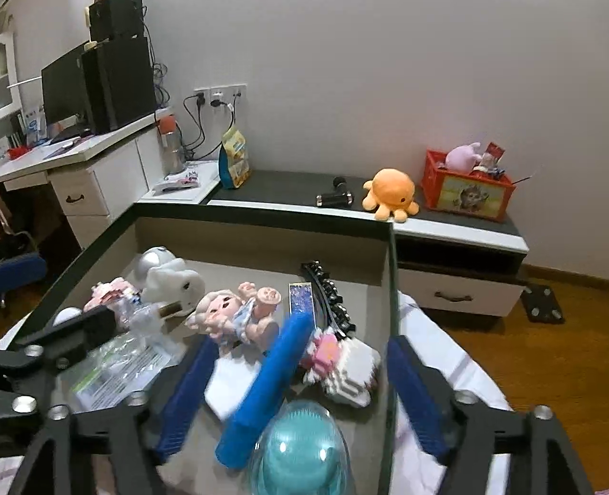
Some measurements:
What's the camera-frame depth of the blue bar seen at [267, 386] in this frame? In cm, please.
It's 14.6 centimetres away.
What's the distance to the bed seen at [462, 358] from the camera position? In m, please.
Approximately 0.194 metres.
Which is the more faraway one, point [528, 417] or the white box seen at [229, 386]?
The white box seen at [229, 386] is more distant.
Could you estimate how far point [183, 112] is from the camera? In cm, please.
It's about 112.6 centimetres away.
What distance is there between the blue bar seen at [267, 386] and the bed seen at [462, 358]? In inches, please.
Best guess: 6.0 inches.
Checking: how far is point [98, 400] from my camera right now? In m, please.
0.133 metres, roughly.
